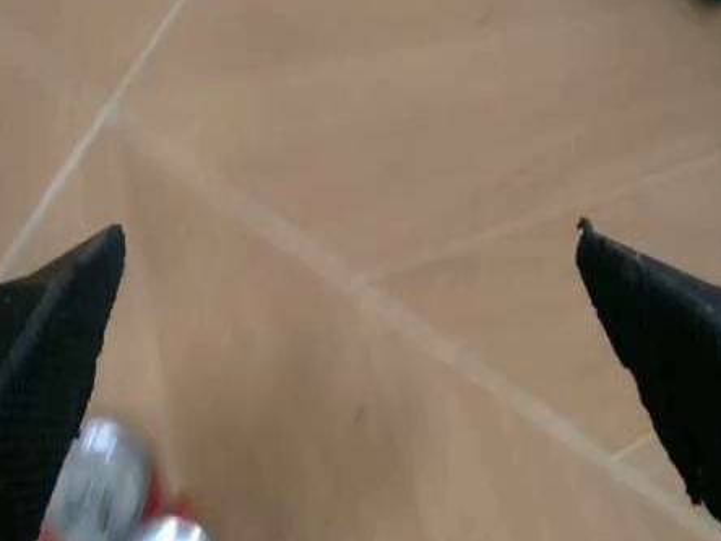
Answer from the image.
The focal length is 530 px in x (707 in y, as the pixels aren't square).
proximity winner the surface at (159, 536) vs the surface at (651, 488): The surface at (159, 536)
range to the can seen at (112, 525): 25.4 centimetres
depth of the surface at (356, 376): 37.2 centimetres
